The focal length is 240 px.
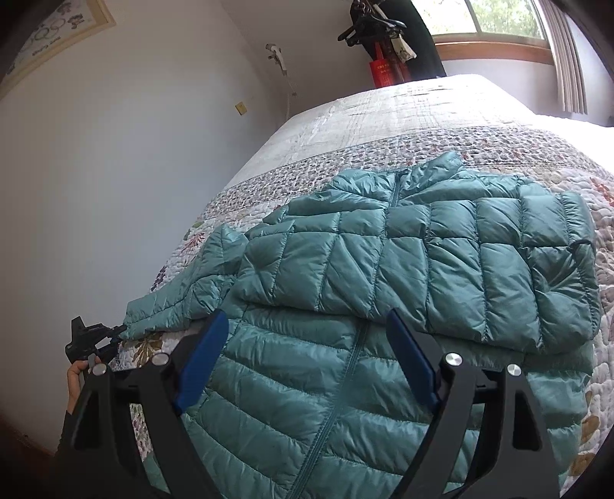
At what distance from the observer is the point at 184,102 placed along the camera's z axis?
40.19 inches

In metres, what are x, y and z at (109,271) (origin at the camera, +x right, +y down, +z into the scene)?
(-0.890, 0.081, 0.762)

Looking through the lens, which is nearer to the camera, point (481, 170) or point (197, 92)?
point (481, 170)

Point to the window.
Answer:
[499, 19]

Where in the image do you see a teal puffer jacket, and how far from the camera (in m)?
(422, 250), 0.201 m

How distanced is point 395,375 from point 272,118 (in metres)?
1.921

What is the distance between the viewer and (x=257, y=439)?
6.29 inches

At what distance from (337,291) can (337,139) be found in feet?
1.637

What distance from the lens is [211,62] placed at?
110.1 centimetres

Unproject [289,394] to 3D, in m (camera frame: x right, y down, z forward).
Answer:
(-0.019, 0.125, 0.183)

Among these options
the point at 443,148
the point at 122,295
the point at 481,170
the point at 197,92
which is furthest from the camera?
the point at 197,92

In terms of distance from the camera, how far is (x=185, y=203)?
1.108 meters

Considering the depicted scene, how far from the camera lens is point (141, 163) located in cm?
87.2

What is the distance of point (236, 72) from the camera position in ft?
4.255

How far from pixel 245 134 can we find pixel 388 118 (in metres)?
1.188

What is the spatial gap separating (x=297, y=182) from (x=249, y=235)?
183mm

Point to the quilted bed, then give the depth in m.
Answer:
(383, 153), 0.416 m

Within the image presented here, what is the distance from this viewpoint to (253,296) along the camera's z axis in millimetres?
270

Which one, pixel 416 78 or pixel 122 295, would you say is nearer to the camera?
pixel 122 295

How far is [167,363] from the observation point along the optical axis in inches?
2.67
